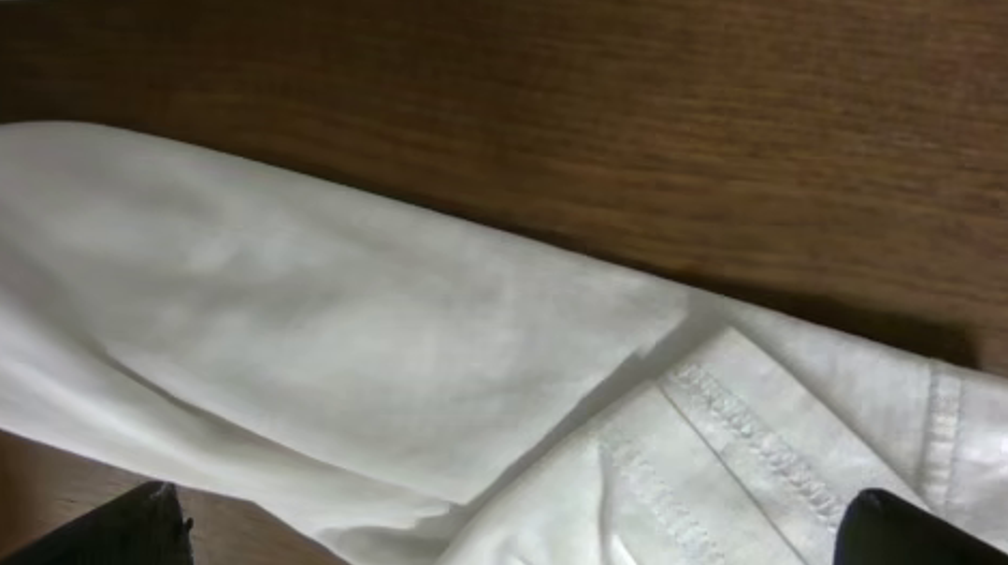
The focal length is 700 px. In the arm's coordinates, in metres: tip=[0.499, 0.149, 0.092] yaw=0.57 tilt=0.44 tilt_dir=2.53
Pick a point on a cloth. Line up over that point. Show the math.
Cloth: pixel (506, 411)
Spot straight below the gripper: (576, 384)
Error right in the picture ≈ -0.020 m
Error up in the picture ≈ -0.009 m
Picture right, in the arm's axes = (cos(yaw), sin(yaw)) = (cos(0.57), sin(0.57)) = (0.842, 0.540)
Picture up, in the arm's axes = (-sin(yaw), cos(yaw)) = (-0.540, 0.842)
Move = error right × picture right + error up × picture up = -0.020 × (0.842, 0.540) + (-0.009) × (-0.540, 0.842) = (-0.012, -0.018) m
New position = tip + move = (0.499, 0.149) + (-0.012, -0.018) = (0.487, 0.131) m
Distance to move = √((-0.012)² + (-0.018)²) = 0.022 m
Already lined up (within 0.02 m)? 0.022 ≥ 0.02, so no
